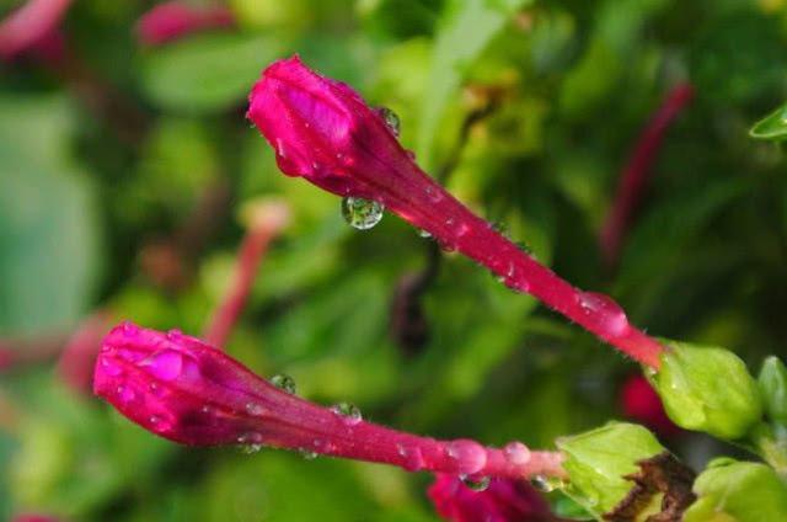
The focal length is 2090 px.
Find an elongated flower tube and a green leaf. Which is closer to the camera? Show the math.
Elongated flower tube: at (271, 415), depth ~ 16.5 cm
Green leaf: at (207, 70), depth ~ 26.0 cm
Depths: 16.5 < 26.0
Closer to the camera: elongated flower tube
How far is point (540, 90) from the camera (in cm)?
20.8
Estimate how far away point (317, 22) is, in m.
0.256
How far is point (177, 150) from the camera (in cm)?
32.9
